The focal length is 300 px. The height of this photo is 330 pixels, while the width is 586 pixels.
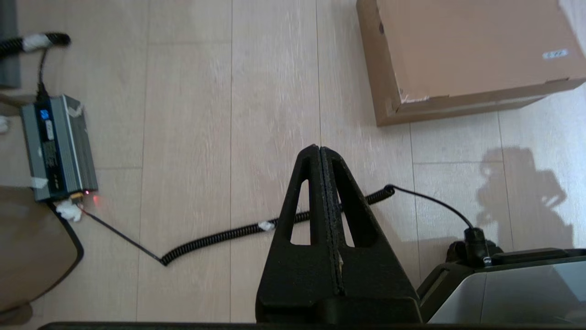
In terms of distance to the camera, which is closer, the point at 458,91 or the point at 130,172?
the point at 458,91

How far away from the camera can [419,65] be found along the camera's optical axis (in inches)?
21.06

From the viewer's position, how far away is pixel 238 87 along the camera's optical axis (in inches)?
27.29

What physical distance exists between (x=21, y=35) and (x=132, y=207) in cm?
49.9

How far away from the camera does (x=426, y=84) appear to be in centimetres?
52.8

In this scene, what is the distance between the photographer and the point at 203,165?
678 millimetres

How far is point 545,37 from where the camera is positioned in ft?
1.764

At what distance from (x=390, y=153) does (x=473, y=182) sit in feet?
0.643

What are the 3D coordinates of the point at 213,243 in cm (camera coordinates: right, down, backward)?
(-17.4, 16.0, -64.9)

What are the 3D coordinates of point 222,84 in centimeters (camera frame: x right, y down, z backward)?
(-16.5, -20.0, -69.5)

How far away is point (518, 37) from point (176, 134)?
71.6cm

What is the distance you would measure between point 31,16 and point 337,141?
0.796 meters

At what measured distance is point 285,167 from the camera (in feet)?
2.206

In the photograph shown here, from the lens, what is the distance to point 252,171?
26.54 inches

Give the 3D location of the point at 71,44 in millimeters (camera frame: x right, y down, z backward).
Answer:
(-532, -301, -710)

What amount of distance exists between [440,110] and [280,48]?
381 mm

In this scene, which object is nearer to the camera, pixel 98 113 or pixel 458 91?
pixel 458 91

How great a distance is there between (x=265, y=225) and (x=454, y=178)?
43.4cm

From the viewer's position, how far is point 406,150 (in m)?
0.672

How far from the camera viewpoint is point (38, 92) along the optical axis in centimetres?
66.5
